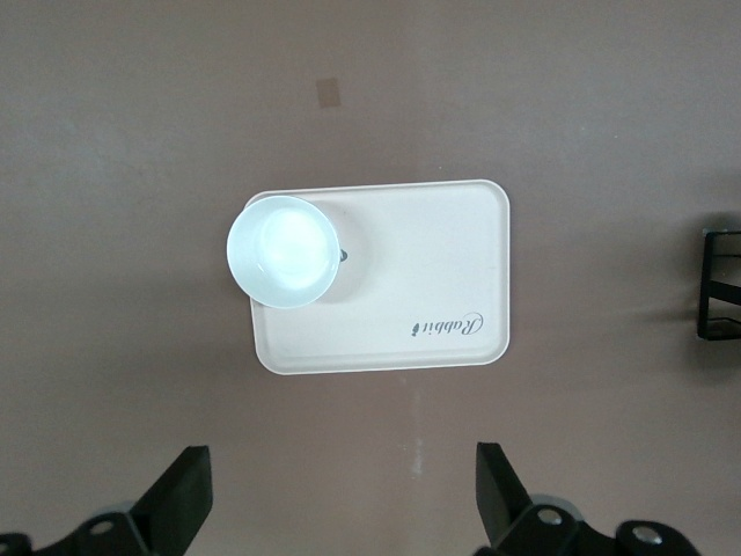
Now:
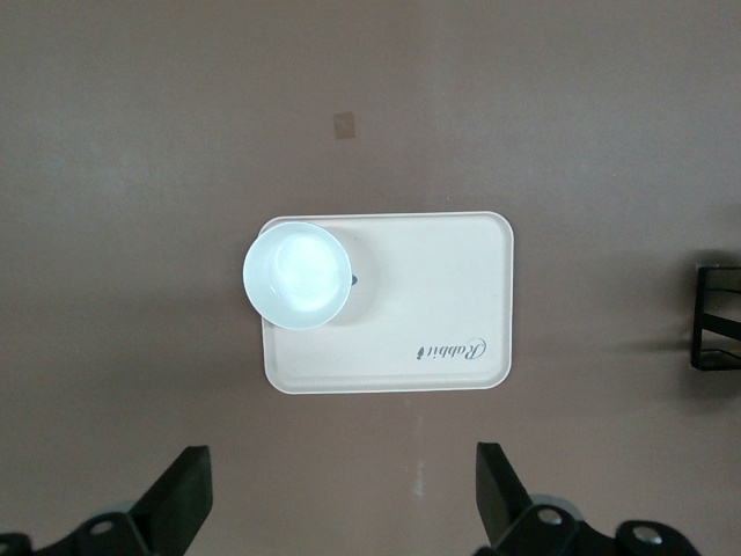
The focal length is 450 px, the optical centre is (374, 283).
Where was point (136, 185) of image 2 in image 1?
[113, 164]
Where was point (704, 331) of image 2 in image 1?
[711, 300]
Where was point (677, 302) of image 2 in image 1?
[683, 270]
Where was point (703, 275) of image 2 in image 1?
[710, 240]
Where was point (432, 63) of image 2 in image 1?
[419, 21]
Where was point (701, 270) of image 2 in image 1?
[708, 235]
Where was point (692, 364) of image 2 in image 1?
[699, 334]
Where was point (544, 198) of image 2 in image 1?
[542, 164]
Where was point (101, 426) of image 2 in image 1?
[93, 412]
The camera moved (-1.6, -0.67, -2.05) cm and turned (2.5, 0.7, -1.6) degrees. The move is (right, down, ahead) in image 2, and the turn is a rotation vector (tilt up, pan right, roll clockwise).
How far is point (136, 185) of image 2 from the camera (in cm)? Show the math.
In image 1: (113, 164)
Lens distortion: small
Corrected for the turn = (113, 164) rotated by (-2.5, -0.7, 1.6) degrees = (112, 177)
Parallax in x = 112 - 136 = -24 px
Pixels from centre = 112 - 374 = -262 px
Depth = (focal length * move right - pixels from centre * move ahead) / parallax = (450 * (-1.6) - (-262) * (-2.05)) / (-24) = (-720 - 537.1) / (-24) = -1257.1 / (-24) = 52.4 cm
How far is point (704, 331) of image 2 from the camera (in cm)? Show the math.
In image 1: (711, 300)
Lens distortion: small
Corrected for the turn = (711, 300) rotated by (-2.5, -0.7, 1.6) degrees = (703, 329)
Parallax in y = 329 - 331 = -2 px, too small to triangulate
Depth by eye: about 55.4 cm
